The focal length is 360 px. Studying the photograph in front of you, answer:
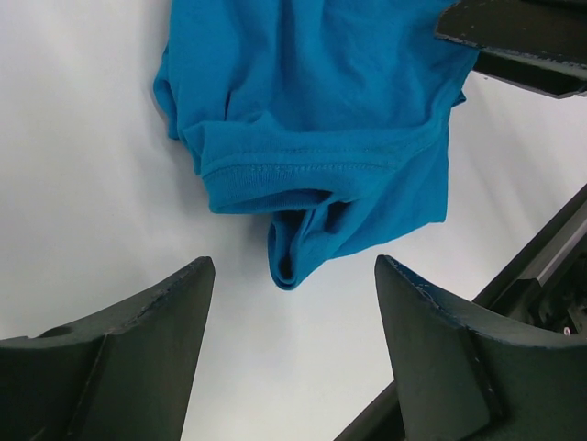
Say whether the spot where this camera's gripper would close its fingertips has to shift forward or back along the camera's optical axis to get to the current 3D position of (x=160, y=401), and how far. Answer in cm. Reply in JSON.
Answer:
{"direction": "back", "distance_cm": 5.6}

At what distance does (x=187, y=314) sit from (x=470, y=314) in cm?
8.3

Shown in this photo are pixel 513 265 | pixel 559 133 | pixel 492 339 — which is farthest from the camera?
pixel 559 133

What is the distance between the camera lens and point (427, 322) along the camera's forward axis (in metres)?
0.092

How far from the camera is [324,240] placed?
7.21 inches

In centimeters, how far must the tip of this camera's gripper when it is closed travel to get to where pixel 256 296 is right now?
7.6

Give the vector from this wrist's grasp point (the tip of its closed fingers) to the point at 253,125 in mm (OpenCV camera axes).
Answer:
(-18, -63, 15)

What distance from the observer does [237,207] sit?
0.565 ft

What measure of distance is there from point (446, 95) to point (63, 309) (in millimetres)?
223

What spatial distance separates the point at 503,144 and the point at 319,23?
0.263 m

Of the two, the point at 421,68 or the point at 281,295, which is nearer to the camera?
the point at 421,68

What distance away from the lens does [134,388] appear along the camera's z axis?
0.079 m

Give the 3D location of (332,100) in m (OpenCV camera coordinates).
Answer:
(0.018, -0.062, 0.180)

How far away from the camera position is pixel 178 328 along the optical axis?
0.350ft

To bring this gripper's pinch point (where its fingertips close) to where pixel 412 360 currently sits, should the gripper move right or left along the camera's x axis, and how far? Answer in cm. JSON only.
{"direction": "right", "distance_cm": 3.6}

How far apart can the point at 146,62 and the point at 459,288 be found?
0.938 ft

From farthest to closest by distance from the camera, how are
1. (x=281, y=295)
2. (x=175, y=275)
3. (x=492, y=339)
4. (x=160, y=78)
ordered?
(x=281, y=295), (x=160, y=78), (x=175, y=275), (x=492, y=339)

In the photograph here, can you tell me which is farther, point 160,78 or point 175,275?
point 160,78

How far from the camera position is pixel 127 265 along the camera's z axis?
187 millimetres

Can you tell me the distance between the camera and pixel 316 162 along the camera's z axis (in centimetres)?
16.0

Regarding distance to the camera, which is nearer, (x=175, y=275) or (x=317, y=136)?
(x=175, y=275)

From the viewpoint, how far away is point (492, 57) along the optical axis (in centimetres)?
21.4

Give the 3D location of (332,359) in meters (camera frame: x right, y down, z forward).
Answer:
(0.023, 0.089, 0.234)

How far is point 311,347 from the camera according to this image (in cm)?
22.9

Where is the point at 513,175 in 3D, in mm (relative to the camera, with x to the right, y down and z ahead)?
(220, -49, 361)

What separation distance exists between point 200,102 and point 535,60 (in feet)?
0.525

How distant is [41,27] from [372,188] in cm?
19.1
